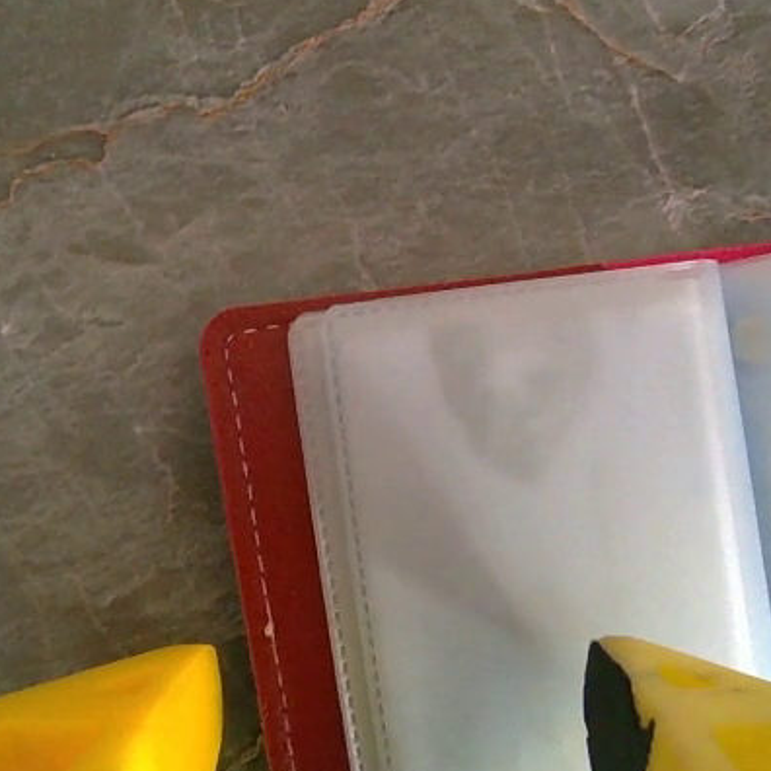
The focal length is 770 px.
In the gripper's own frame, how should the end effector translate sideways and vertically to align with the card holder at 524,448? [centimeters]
1.6 right, 2.3 up
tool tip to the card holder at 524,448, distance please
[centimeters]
3.3
